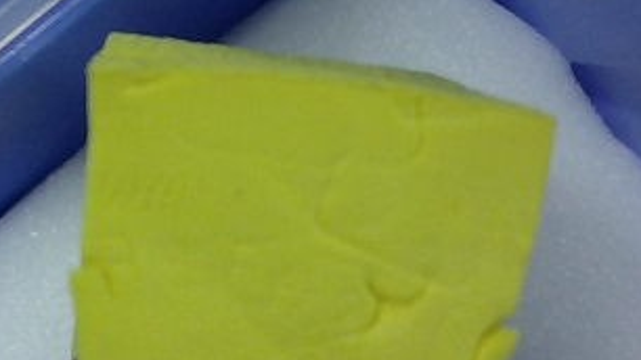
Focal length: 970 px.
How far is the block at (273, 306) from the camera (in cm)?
11.9
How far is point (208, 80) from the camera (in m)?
0.115
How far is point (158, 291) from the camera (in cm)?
11.8
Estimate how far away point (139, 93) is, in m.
0.116
